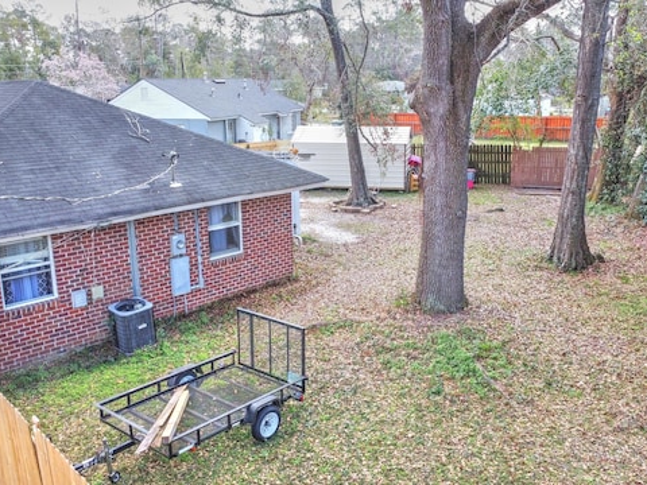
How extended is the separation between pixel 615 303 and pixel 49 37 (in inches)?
2219

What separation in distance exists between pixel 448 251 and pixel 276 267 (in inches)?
149

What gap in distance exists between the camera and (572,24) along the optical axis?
1576 cm

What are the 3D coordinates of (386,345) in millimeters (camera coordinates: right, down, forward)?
(924, 1521, 8796)

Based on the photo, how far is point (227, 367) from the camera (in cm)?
763

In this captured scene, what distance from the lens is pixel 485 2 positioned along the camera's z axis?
32.8ft

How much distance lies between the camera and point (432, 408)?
7.11 metres

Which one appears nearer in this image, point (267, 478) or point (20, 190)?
point (267, 478)

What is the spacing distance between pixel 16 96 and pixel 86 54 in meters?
39.8

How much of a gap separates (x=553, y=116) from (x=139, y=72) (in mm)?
35880

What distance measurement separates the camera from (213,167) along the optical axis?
11.3m

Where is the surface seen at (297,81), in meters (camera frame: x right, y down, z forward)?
(-1.86, -11.40, 42.14)

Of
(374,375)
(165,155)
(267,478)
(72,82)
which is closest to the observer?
(267,478)

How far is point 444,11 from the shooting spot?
8989 mm

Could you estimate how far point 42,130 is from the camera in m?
10.4

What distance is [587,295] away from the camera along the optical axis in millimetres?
10712

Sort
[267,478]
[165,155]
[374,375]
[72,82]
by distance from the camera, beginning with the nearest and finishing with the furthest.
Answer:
[267,478] → [374,375] → [165,155] → [72,82]

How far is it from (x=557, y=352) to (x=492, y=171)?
51.1 feet

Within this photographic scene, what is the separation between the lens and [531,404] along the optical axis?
7115 millimetres

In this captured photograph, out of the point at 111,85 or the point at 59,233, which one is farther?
the point at 111,85

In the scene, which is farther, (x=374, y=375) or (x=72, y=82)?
(x=72, y=82)

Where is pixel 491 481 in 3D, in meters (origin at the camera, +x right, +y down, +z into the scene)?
(1.61, 2.30, 5.73)

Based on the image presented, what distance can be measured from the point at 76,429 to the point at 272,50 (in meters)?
14.6
